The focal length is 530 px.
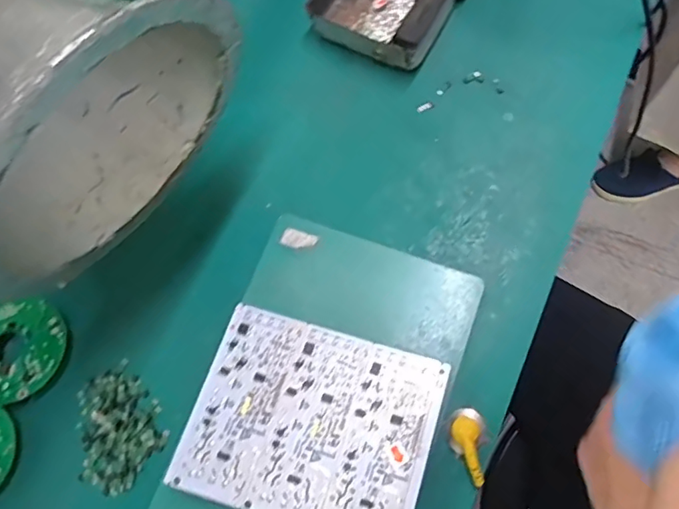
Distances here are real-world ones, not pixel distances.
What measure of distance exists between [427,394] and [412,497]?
55 millimetres

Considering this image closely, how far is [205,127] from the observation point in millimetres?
344

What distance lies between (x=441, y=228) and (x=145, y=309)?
0.20 meters

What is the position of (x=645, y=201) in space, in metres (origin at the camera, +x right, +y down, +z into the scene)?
(0.633, -0.110, 1.010)

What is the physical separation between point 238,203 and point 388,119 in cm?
12.3

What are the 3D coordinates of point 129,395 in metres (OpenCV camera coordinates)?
(-0.127, 0.087, 0.354)

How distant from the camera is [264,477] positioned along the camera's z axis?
305 millimetres

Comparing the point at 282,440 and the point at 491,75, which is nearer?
the point at 282,440

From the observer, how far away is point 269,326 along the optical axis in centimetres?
33.3

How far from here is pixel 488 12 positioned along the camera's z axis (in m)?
0.39

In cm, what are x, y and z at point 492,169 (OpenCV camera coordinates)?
(10.8, -6.0, 35.6)

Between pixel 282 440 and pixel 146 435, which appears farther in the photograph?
pixel 146 435

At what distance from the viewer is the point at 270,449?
31.0 centimetres

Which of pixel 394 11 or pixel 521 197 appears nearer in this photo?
pixel 521 197

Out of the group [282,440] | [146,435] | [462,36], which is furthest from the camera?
[462,36]

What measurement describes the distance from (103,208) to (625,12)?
0.39 meters

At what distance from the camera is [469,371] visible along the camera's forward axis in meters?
0.32

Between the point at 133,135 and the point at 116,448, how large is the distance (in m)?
0.19

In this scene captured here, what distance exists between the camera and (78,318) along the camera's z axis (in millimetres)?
368

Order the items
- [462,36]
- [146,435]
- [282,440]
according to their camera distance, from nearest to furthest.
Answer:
[282,440], [146,435], [462,36]

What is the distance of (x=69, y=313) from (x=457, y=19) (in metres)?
0.34

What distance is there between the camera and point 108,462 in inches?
13.60

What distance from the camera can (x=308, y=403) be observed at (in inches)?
12.39
